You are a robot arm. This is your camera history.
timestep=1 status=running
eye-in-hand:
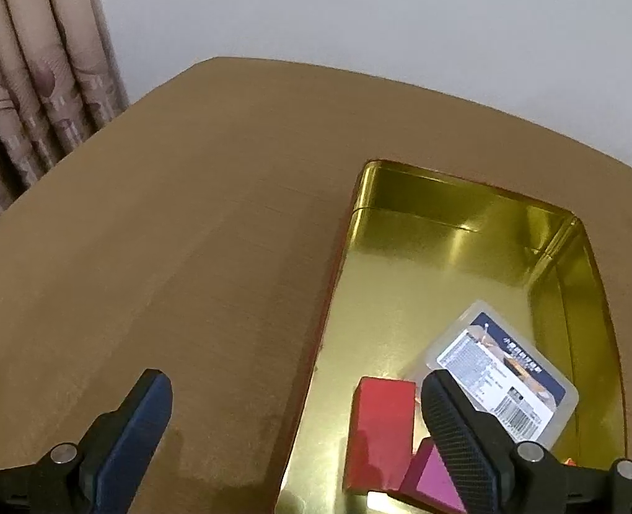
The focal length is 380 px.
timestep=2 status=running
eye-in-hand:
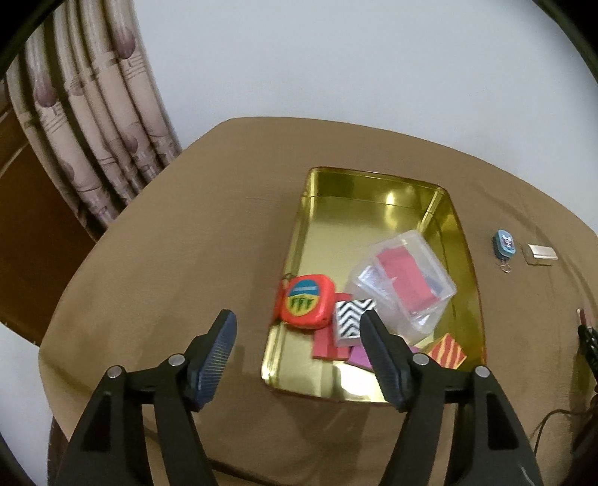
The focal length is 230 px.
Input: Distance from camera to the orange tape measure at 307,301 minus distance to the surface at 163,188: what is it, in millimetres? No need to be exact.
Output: -167
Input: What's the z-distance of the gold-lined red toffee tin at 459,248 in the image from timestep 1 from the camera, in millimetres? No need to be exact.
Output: 253
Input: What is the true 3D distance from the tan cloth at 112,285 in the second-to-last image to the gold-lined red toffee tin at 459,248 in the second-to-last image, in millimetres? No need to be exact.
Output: 236
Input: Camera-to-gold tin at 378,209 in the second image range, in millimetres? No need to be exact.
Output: 258
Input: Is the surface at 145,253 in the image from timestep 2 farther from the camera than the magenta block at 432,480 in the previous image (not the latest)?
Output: yes
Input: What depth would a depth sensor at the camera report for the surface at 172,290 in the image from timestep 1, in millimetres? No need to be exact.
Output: 229
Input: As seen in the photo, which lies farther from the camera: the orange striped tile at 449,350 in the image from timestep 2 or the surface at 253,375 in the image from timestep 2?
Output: surface at 253,375 in the image from timestep 2
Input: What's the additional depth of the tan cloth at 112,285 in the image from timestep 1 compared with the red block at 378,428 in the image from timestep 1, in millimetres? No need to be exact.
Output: 69
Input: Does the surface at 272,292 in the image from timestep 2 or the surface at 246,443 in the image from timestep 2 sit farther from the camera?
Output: surface at 272,292 in the image from timestep 2
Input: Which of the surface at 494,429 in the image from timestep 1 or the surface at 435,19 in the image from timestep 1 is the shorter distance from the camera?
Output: surface at 494,429 in the image from timestep 1
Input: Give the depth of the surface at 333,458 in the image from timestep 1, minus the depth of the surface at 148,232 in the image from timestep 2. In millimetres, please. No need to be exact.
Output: -108
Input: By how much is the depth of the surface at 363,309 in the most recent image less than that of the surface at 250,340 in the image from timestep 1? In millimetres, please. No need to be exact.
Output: 57
